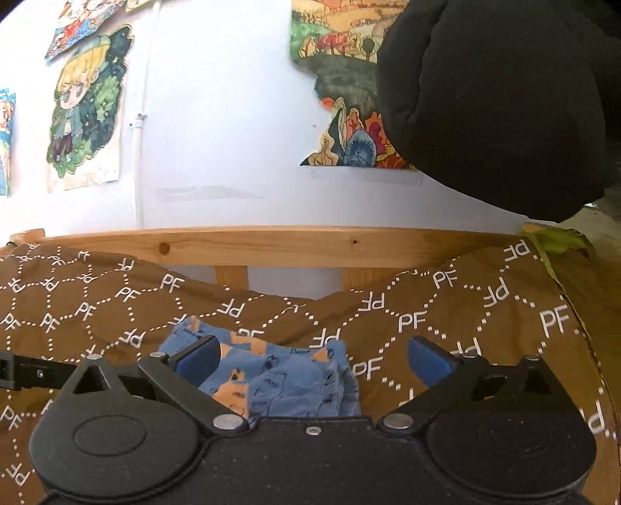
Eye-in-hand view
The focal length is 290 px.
From the lens, the green cloth at 555,243 is about two hundred sixty-one millimetres away.
Of the wooden bed rail at 271,243 and the dark sleeve at 501,101, the shallower in depth is the dark sleeve.
Pixel 362,367 is at a depth of two hundred seventy-eight millimetres.
